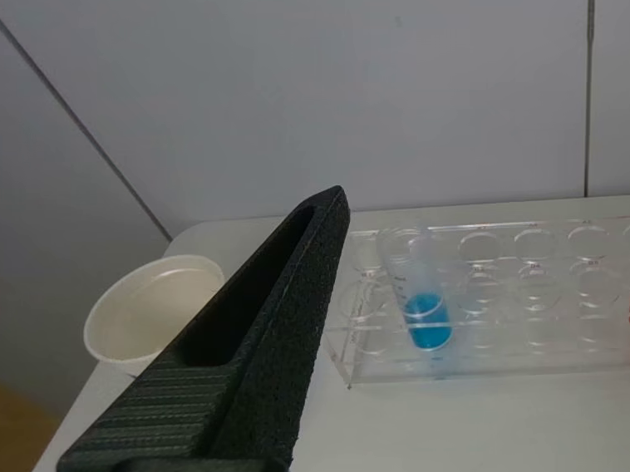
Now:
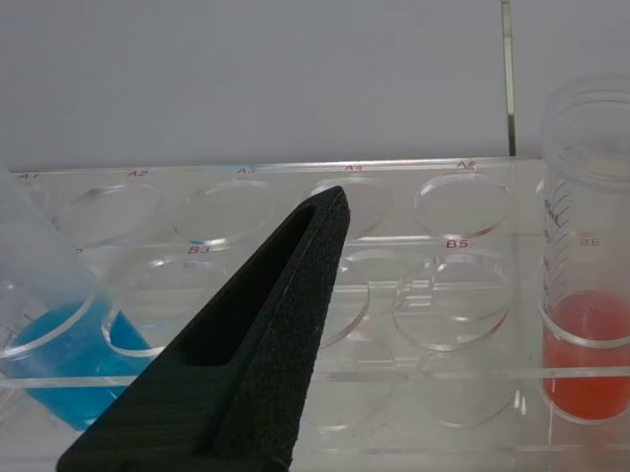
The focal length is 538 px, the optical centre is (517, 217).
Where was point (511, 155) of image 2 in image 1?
[584, 196]
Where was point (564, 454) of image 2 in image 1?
out of view
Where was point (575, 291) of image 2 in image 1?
out of view
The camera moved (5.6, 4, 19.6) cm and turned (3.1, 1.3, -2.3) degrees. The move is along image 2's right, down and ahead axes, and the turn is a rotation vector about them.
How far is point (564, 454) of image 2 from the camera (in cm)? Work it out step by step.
Match in image 1: out of view, so can't triangulate
Depth ≈ 19.0 cm
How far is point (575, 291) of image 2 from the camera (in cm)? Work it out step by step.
Match in image 1: out of view, so can't triangulate
Depth ≈ 13.2 cm
